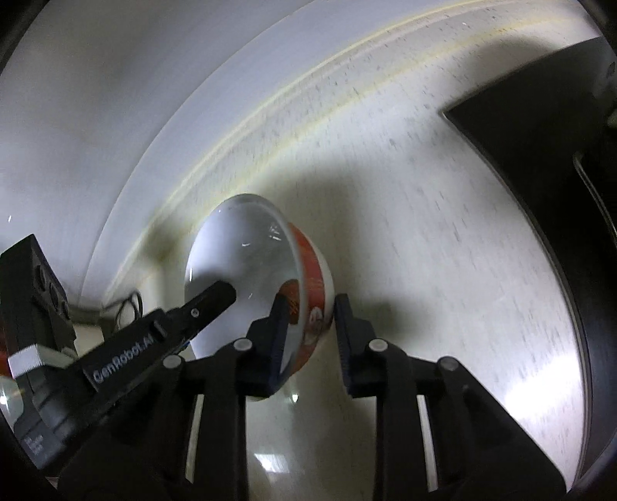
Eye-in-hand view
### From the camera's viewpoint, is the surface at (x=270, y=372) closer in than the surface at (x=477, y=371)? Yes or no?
Yes.

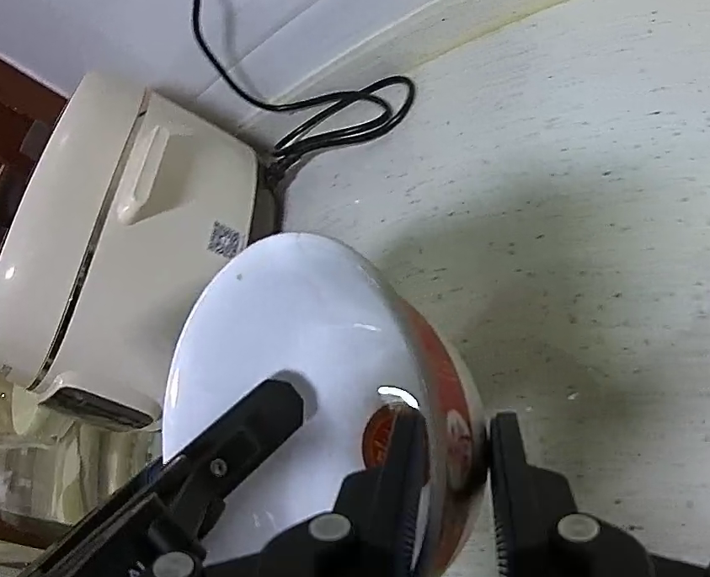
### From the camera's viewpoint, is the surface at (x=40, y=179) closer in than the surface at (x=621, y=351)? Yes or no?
No.

